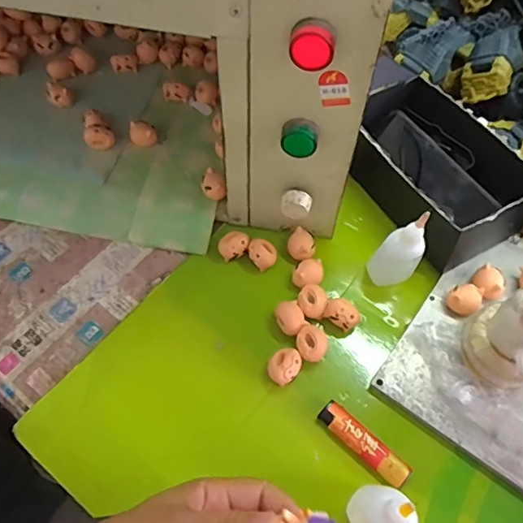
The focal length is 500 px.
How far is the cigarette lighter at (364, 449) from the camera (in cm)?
40.0
